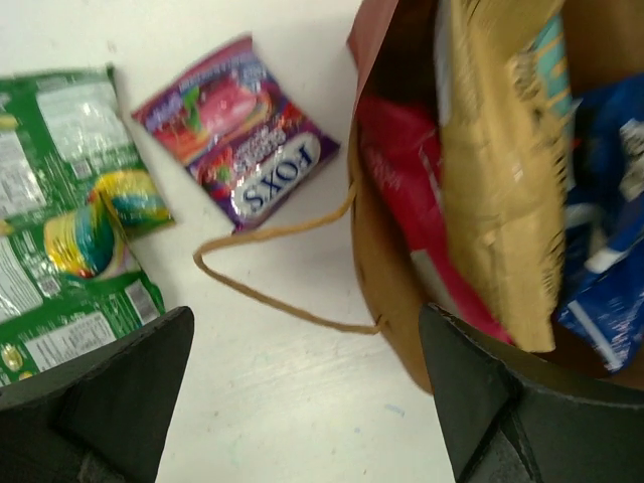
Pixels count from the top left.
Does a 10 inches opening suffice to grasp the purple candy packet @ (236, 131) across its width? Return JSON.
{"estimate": true}
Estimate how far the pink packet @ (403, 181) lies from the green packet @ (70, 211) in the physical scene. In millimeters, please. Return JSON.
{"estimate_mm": 256}
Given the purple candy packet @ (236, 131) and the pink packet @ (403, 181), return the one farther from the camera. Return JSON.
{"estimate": "purple candy packet"}
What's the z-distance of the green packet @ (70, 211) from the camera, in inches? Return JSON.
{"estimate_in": 12.0}
